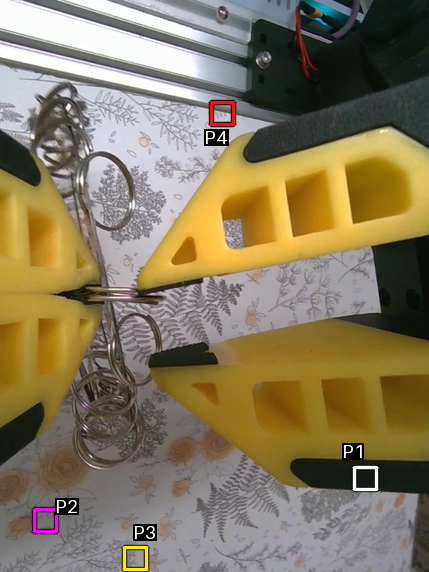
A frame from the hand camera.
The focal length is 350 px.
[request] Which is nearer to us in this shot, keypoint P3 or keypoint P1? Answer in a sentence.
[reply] Of the two, keypoint P3 and keypoint P1, the one nearest the camera is keypoint P1.
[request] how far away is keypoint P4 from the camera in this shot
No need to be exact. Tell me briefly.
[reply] The camera is separated from keypoint P4 by 0.31 meters.
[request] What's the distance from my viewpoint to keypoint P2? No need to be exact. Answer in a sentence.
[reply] From where the picture was taken, keypoint P2 is about 0.29 meters away.
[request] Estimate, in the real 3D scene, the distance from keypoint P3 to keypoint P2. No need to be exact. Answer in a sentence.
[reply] Going straight from keypoint P3 to keypoint P2 covers 0.10 meters.
